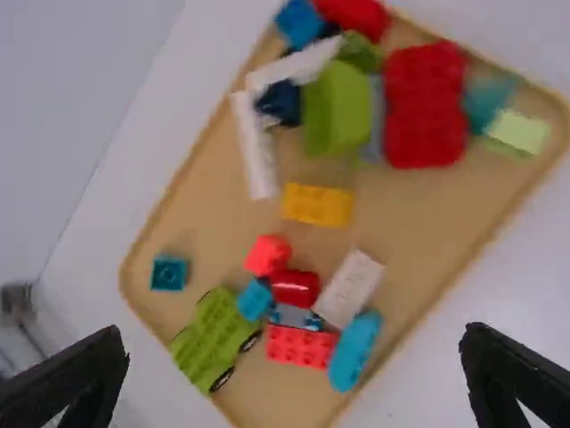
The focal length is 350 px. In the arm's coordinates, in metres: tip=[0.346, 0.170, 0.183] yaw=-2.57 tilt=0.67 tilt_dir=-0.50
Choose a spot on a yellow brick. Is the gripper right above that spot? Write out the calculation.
Yellow brick: pixel (318, 203)
Spot straight below the gripper: (384, 285)
Error right in the picture: about -0.047 m
Error up in the picture: about 0.069 m
Picture right, in the arm's axes = (cos(yaw), sin(yaw)) = (cos(-2.57), sin(-2.57)) = (-0.841, -0.541)
Picture up, in the arm's axes = (-sin(yaw), cos(yaw)) = (0.541, -0.841)
Move = error right * picture right + error up * picture up = -0.047 * (-0.841, -0.541) + 0.069 * (0.541, -0.841) = (0.077, -0.033) m
Target = tip + move = (0.346, 0.170) + (0.077, -0.033) = (0.423, 0.137) m
Distance to move = sqrt(0.077^2 + (-0.033)^2) = 0.084 m
Lined up (within 0.02 m)? 0.084 >= 0.02, so no
